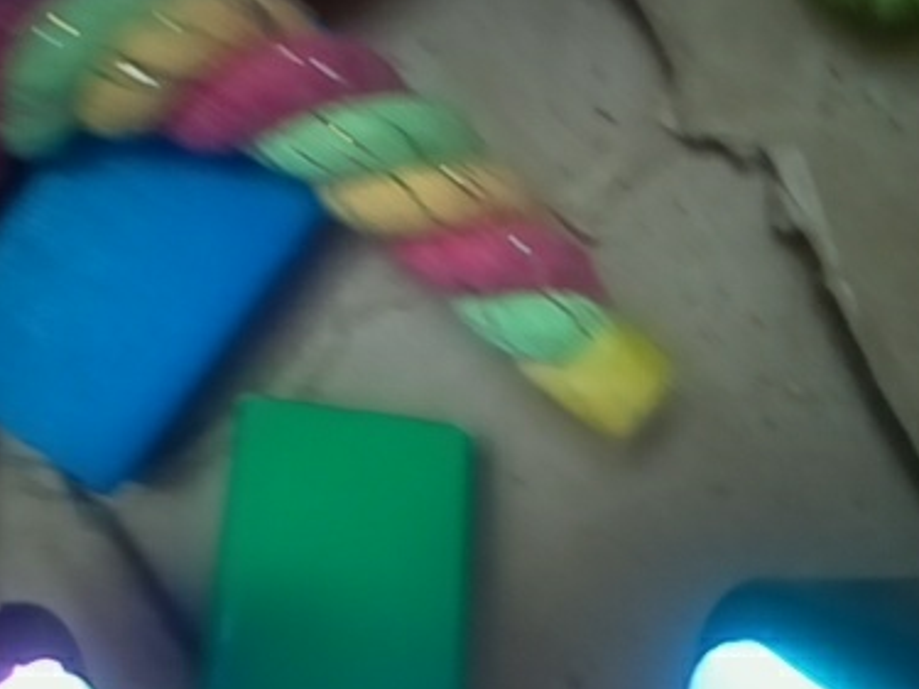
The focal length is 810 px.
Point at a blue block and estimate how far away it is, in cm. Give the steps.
Location: (121, 275)
Edge pixels: (13, 205), (221, 356)
Span in pixels = √((221 - 13)² + (356 - 205)²) = 257 px
Real span ≈ 3.2 cm
Distance from the camera = focal length × real span / span in pixels = 810 × 3.2 / 257 = 10.1 cm
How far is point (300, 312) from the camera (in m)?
0.12
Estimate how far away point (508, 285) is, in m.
0.10
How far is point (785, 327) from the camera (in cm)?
12.7
